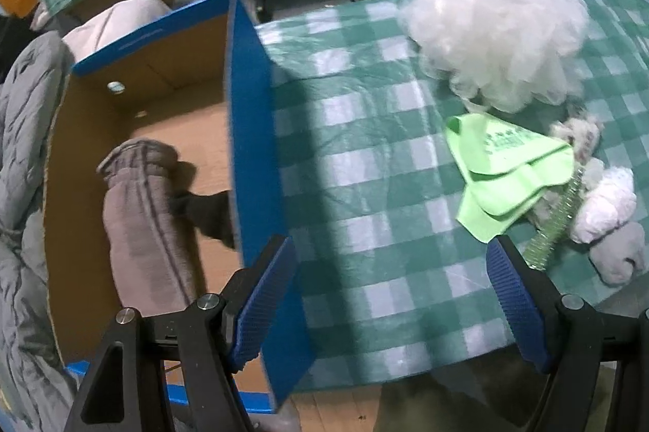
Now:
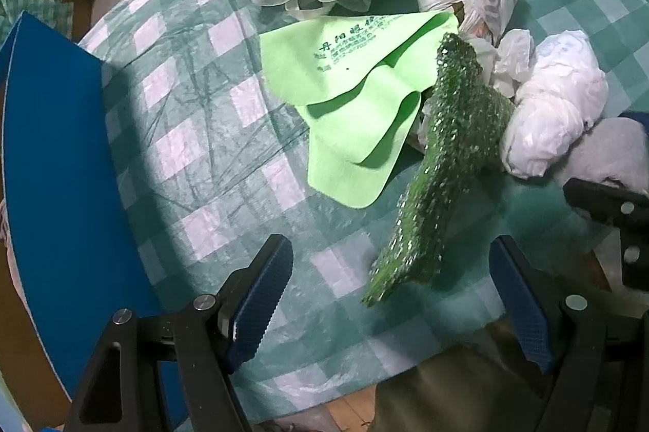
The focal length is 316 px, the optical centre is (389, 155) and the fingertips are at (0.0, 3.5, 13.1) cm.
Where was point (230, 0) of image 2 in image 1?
[412, 68]
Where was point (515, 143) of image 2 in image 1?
[580, 220]
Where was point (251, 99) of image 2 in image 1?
[425, 152]
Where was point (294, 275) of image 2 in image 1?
[428, 276]
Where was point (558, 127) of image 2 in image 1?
[604, 218]
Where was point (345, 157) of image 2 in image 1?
[486, 209]
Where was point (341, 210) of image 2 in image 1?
[473, 241]
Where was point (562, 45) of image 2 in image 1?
[618, 174]
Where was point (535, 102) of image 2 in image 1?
[596, 201]
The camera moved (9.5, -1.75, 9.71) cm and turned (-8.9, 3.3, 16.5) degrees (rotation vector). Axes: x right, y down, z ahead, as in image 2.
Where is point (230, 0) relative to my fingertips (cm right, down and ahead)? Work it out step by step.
In image 1: (412, 68)
Lens distortion: too large to triangulate
Depth by eye ≈ 19.6 cm
Right of the camera ≈ -12.1 cm
Down from the camera ≈ -11.7 cm
Offset = (right, down, depth) − fingertips = (-12.1, -11.7, 19.6) − (0.0, 3.5, 13.1) = (-12.1, -15.2, 6.5) cm
Between the fingers? no
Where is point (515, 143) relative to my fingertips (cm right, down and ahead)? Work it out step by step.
In image 1: (580, 220)
Lens distortion: too large to triangulate
Depth by eye ≈ 14.2 cm
Right of the camera ≈ 6.0 cm
Down from the camera ≈ -0.5 cm
Offset = (right, down, depth) − fingertips = (6.0, -0.5, 14.2) − (0.0, 3.5, 13.1) = (6.0, -4.0, 1.1) cm
Between the fingers? no
